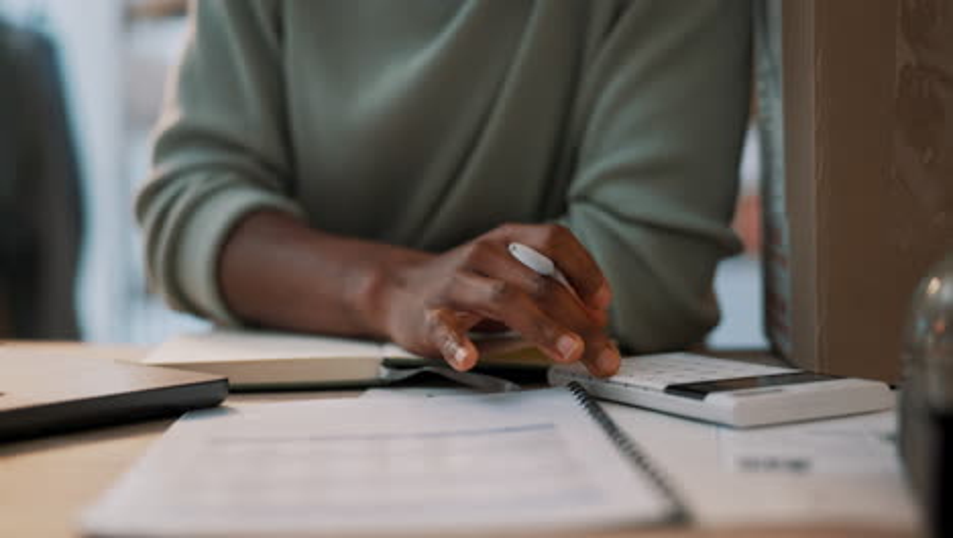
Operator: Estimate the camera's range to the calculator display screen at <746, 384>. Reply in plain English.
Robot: Close to 774 millimetres.
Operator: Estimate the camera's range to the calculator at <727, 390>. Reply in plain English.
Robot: Close to 756 millimetres.
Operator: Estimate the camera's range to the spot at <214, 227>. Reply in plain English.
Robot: Close to 1057 millimetres.
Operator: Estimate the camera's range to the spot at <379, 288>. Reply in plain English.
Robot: Close to 956 millimetres.
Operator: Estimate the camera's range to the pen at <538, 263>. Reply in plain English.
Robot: Close to 832 millimetres.
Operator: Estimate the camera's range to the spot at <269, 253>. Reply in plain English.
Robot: Close to 1040 millimetres.
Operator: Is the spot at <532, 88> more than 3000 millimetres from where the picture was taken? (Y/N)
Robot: N
